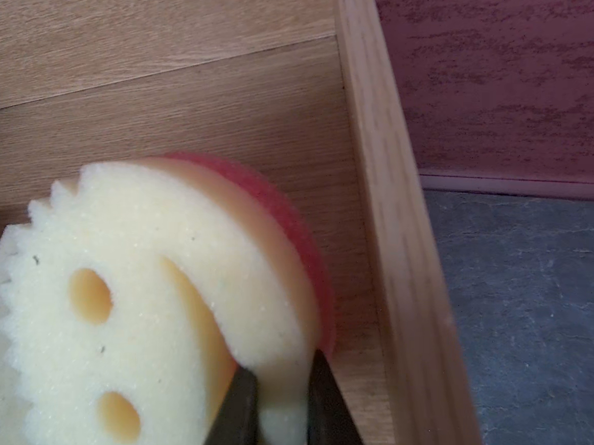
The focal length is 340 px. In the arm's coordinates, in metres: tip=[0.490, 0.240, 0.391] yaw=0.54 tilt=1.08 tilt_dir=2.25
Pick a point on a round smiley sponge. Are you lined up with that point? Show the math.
Round smiley sponge: pixel (168, 278)
Going straight down, the gripper lands at: (358, 412)
Error right in the picture ≈ -0.018 m
Error up in the picture ≈ 0.017 m
Picture right, in the arm's axes = (cos(yaw), sin(yaw)) = (cos(0.54), sin(0.54)) = (0.858, 0.514)
Picture up, in the arm's axes = (-sin(yaw), cos(yaw)) = (-0.514, 0.858)
Move = error right × picture right + error up × picture up = -0.018 × (0.858, 0.514) + 0.017 × (-0.514, 0.858) = (-0.024, 0.005) m
New position = tip + move = (0.490, 0.240) + (-0.024, 0.005) = (0.466, 0.245) m
Length of the move = √((-0.024)² + 0.005²) = 0.025 m
Lined up (within 0.02 m)? 0.025 ≥ 0.02, so no
